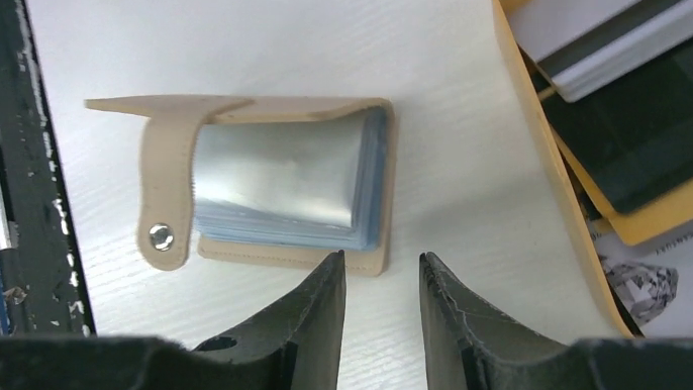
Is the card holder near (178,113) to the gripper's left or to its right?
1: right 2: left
2
